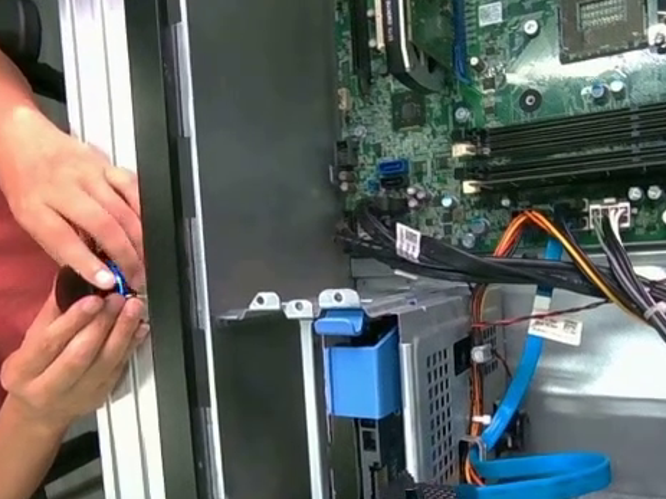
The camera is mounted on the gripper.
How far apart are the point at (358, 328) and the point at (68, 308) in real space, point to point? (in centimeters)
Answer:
Around 33.6 cm.
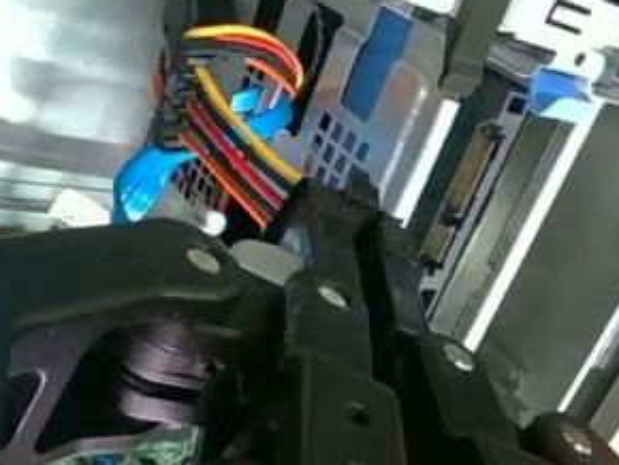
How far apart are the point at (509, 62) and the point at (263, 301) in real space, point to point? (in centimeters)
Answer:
Around 10.5 cm.
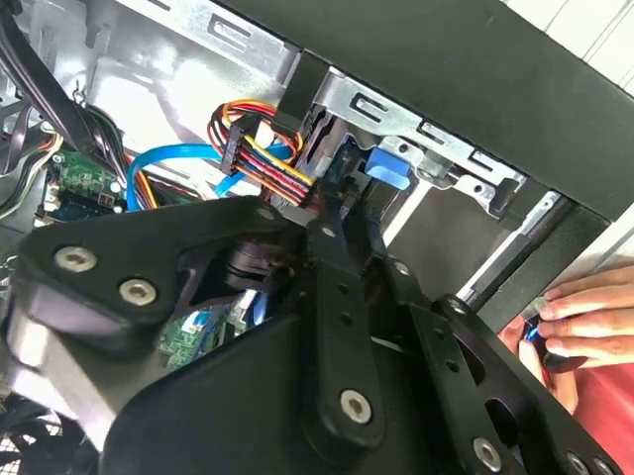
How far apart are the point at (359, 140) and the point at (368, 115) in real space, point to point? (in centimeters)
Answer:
Around 2.3 cm.
